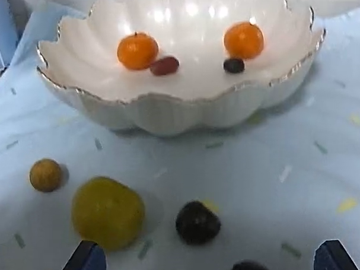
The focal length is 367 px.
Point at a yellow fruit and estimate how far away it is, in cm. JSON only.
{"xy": [107, 220], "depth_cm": 21.0}
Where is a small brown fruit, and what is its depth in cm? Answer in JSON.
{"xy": [46, 174], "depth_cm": 26.5}
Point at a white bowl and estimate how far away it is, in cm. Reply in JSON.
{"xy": [145, 108], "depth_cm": 25.1}
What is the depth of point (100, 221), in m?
0.209
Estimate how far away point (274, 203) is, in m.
0.255
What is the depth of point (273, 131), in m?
0.316
